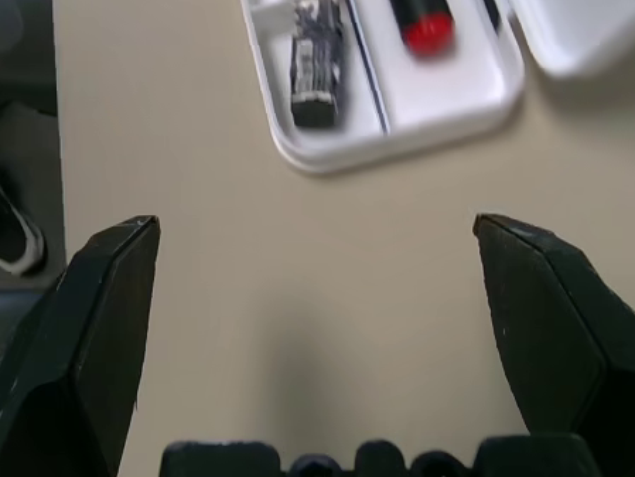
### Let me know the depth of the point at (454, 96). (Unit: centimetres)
~19cm

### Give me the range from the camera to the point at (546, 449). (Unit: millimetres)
~66mm

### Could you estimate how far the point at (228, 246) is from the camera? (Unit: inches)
~8in

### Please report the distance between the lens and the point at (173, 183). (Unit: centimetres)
~20cm

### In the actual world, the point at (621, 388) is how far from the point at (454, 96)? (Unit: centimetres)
~13cm

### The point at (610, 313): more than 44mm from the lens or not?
yes

